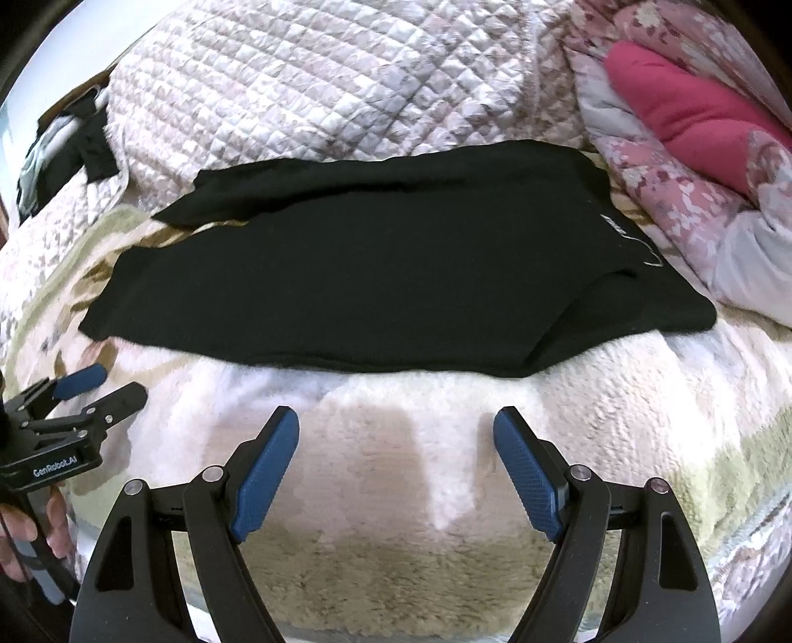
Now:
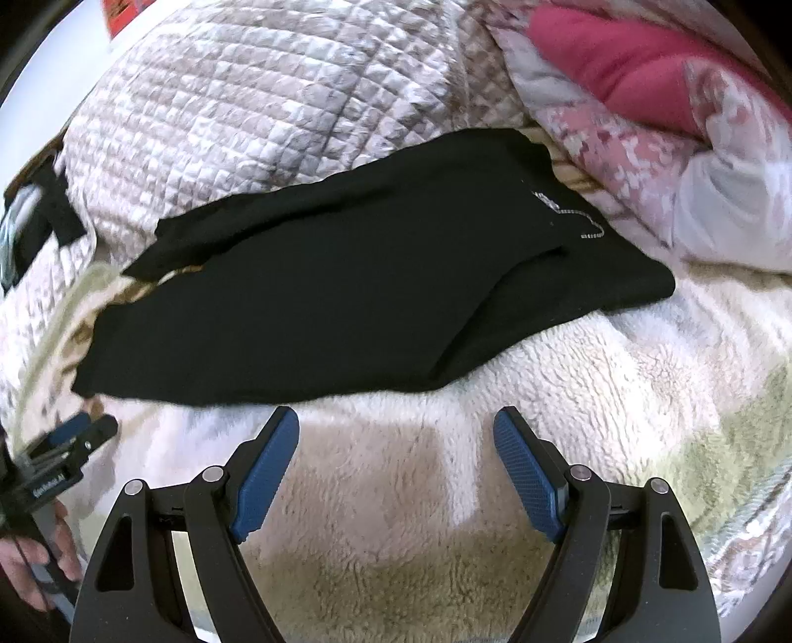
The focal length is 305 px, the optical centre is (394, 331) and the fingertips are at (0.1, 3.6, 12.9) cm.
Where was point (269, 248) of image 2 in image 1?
[331, 214]
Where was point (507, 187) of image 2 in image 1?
[578, 203]
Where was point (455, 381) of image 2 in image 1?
[537, 373]
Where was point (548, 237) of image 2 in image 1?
[619, 256]
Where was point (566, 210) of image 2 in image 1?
[630, 236]
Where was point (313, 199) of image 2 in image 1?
[378, 176]
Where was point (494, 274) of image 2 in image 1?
[580, 279]
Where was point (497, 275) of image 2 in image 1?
[584, 281]
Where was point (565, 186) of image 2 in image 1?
[622, 214]
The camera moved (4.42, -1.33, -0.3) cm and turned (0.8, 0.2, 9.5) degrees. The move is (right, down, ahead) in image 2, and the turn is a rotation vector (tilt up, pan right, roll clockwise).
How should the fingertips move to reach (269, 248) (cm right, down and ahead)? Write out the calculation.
Same point in image 1: (331, 214)
Lens distortion: too large to triangulate
Estimated depth ~ 25.1 cm
Right of the camera ~ -11.3 cm
Down from the camera ~ -7.5 cm
From the fingertips = (right, down, depth) - fingertips = (-11.3, -7.5, 25.1) - (0.1, 3.6, 12.9) = (-11.4, -11.1, 12.2) cm
If I closed now, would that point be between the fingertips? no
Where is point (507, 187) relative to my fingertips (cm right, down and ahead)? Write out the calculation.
Same point in image 1: (578, 203)
Lens distortion: too large to triangulate
Estimated depth ~ 20.6 cm
Right of the camera ~ 8.7 cm
Down from the camera ~ -11.2 cm
From the fingertips = (right, down, depth) - fingertips = (8.7, -11.2, 20.6) - (0.1, 3.6, 12.9) = (8.6, -14.8, 7.7) cm
If I closed now, would that point be between the fingertips? no
